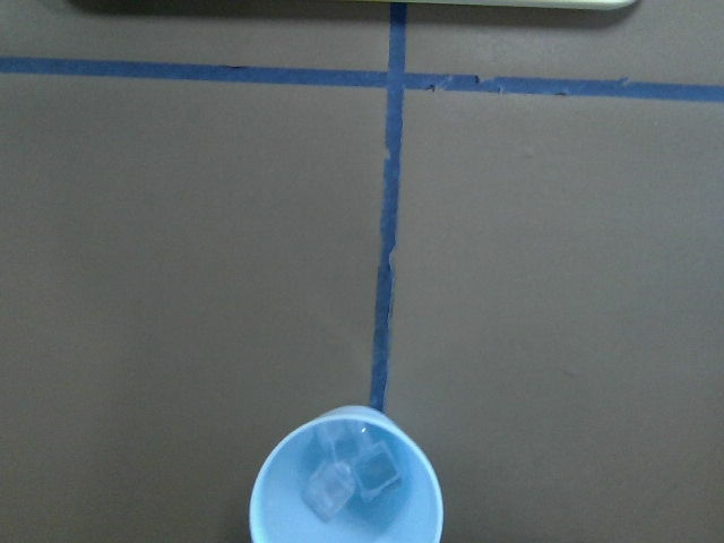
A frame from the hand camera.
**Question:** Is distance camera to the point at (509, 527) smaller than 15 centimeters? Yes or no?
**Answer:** no

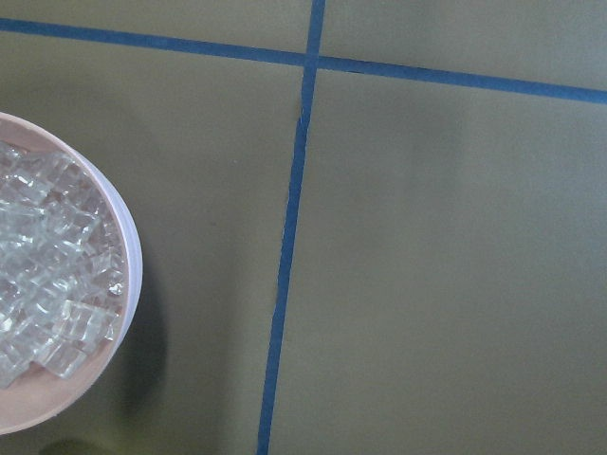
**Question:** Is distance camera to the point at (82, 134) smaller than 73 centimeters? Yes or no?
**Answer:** yes

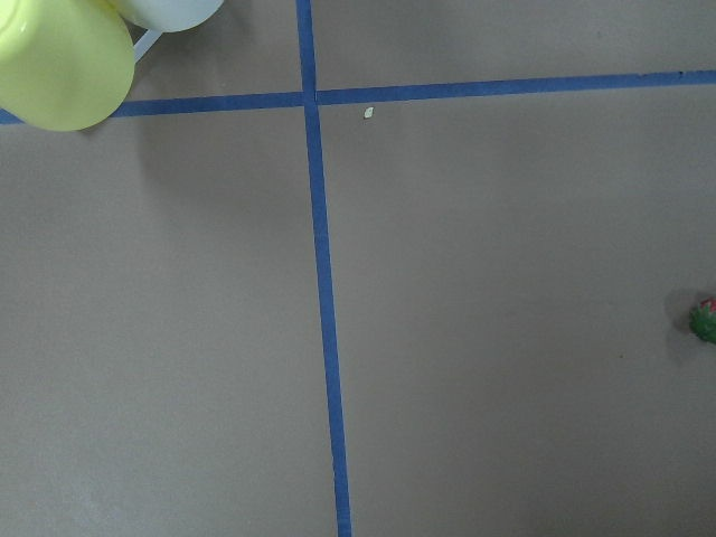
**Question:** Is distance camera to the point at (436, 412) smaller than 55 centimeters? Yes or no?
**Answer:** yes

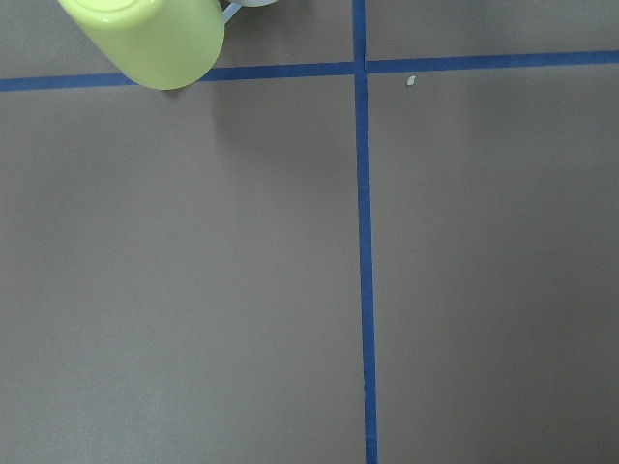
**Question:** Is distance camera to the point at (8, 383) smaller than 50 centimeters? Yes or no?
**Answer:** yes

